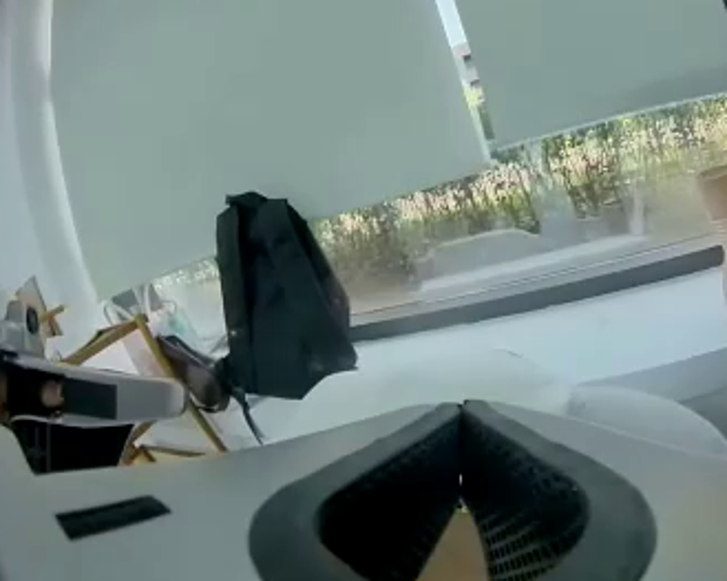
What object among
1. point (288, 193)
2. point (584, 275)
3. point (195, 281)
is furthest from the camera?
point (195, 281)

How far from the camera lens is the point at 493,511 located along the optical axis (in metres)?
0.090

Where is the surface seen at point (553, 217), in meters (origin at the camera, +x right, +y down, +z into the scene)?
(0.496, -0.186, 0.765)

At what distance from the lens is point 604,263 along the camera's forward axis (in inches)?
26.04

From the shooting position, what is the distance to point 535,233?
0.805 metres

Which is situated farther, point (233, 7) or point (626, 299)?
point (233, 7)

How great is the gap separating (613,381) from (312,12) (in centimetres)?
98.5

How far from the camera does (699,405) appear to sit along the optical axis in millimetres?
384

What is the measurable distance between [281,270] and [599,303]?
739 millimetres

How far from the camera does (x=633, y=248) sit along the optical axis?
25.52 inches

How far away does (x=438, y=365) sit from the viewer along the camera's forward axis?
1.620ft

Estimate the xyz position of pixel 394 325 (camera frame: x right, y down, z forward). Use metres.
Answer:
(0.082, 0.098, 0.927)

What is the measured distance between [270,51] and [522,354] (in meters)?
0.912

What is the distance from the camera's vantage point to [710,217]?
39.0 centimetres

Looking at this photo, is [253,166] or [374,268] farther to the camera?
[374,268]

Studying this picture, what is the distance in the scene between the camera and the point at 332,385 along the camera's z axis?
22.69 inches

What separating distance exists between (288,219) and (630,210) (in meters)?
0.867

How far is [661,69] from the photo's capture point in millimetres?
359

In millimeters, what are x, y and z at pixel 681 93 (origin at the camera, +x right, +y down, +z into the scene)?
(570, -357, 358)

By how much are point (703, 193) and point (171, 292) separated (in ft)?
5.757

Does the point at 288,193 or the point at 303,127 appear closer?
the point at 303,127

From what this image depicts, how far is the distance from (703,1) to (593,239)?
2.091 ft

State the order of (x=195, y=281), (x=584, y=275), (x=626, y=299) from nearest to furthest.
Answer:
(x=626, y=299)
(x=584, y=275)
(x=195, y=281)
